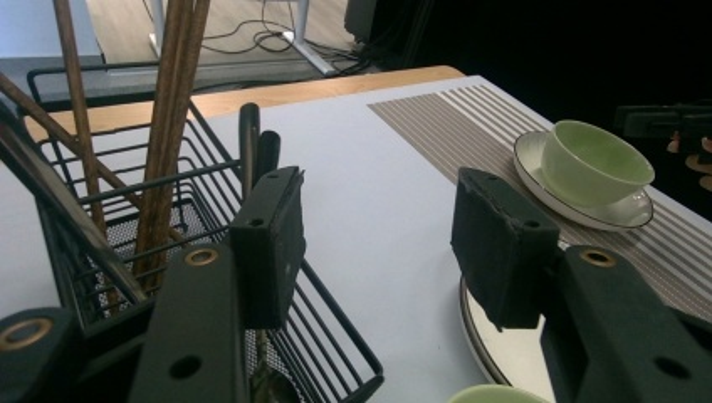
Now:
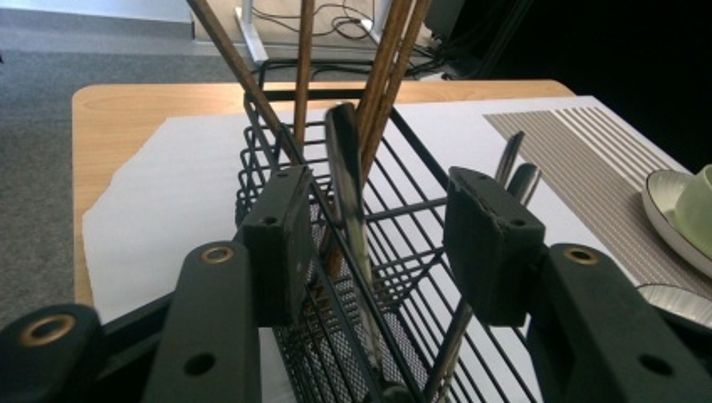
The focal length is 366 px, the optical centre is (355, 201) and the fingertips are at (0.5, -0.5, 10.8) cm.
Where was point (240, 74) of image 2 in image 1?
[4, 88]
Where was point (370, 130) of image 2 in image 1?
[169, 126]
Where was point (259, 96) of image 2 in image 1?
[31, 107]
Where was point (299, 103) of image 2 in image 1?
[77, 109]
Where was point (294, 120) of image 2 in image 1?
[77, 129]
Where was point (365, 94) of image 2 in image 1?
[156, 94]
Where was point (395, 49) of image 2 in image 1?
[184, 48]
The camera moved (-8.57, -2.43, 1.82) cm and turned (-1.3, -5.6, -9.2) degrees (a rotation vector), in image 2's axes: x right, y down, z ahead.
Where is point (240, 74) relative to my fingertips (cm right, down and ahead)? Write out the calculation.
Match in image 1: (4, 88)
Lens distortion: small
Without the rotation = (4, 88) rotated by (1.3, 5.6, 9.2) degrees = (85, 40)
Disparity in x = 85 − 240 = -155 px
Pixels from centre = 85 − 355 = -270 px
Depth = (focal length × move right − pixels from centre × move ahead) / disparity = (366 × (-8.57) − (-270) × 1.82) / (-155) = (-3136.62 − (-491.4)) / (-155) = -2645.22 / (-155) = 17.1 cm
Right of the camera = (x − centre x) × depth / focal length = (240 − 355) × 17.1 / 366 = -5.4 cm
Down from the camera = (y − centre y) × depth / focal length = (74 − 201) × 17.1 / 366 = -5.9 cm
From the fingertips = (right, down, depth) − fingertips = (-5.4, -5.9, 17.1) − (0.5, -0.5, 10.8) = (-5.9, -5.4, 6.3) cm
Between the fingers? no
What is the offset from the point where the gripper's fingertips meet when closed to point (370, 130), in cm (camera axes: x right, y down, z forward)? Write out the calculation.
Match in image 1: (169, 126)
Lens distortion: small
Without the rotation = (169, 126) rotated by (1.3, 5.6, 9.2) degrees = (225, 96)
Disparity in x = 225 − 370 = -145 px
Pixels from centre = 225 − 355 = -130 px
Depth = (focal length × move right − pixels from centre × move ahead) / disparity = (366 × (-8.57) − (-130) × 1.82) / (-145) = (-3136.62 − (-236.6)) / (-145) = -2900.02 / (-145) = 20.0 cm
Right of the camera = (x − centre x) × depth / focal length = (370 − 355) × 20.0 / 366 = 0.8 cm
Down from the camera = (y − centre y) × depth / focal length = (130 − 201) × 20.0 / 366 = -3.9 cm
From the fingertips = (right, down, depth) − fingertips = (0.8, -3.9, 20.0) − (0.5, -0.5, 10.8) = (0.3, -3.4, 9.2) cm
Between the fingers? no
